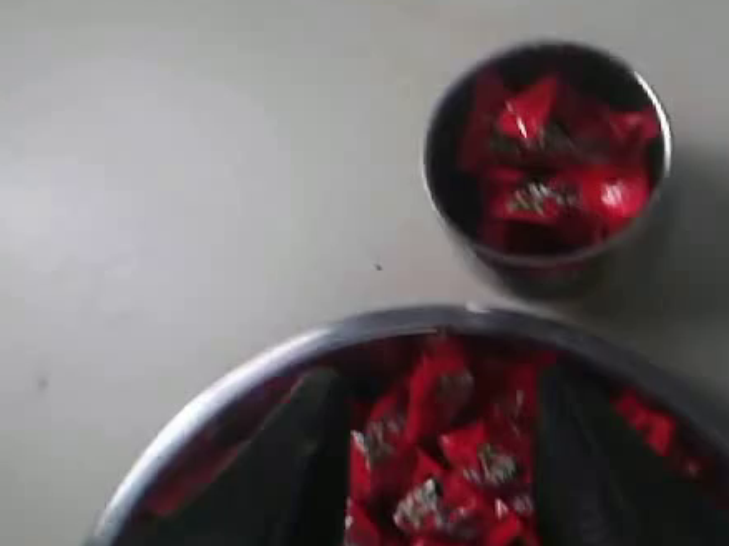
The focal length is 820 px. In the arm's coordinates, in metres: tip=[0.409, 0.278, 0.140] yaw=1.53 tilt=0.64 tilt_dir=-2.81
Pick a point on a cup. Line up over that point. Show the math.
Cup: at (537, 279)
Spot straight below the gripper: (559, 417)
Gap right in the picture ≈ 0.000 m
Gap up in the picture ≈ 0.037 m
Picture right, in the arm's axes = (cos(yaw), sin(yaw)) = (cos(1.53), sin(1.53)) = (0.041, 0.999)
Picture up, in the arm's axes = (-sin(yaw), cos(yaw)) = (-0.999, 0.041)
Move = gap right × picture right + gap up × picture up = 0.000 × (0.041, 0.999) + 0.037 × (-0.999, 0.041) = (-0.037, 0.002) m
Goal = tip + move = (0.409, 0.278) + (-0.037, 0.002) = (0.372, 0.280) m
Distance to move = √((-0.037)² + 0.002²) = 0.037 m
Lined up to begin with (within 0.02 m)? 0.037 ≥ 0.02, so no
